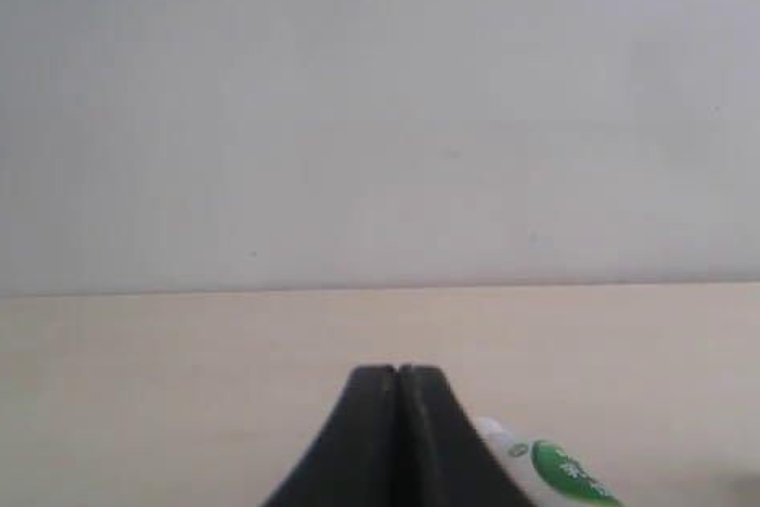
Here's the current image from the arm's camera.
My fingers vs the bottle at column 576, row 502: how far apart, left to right? No need to be exact. -> Right by 8 centimeters.
Looking through the gripper camera, what's the vertical distance between the gripper's aim line and the bottle at column 576, row 502? No need to be exact. -> Down by 18 centimeters.
The bottle at column 576, row 502 — depth? No need to be exact. -> 36 centimeters.
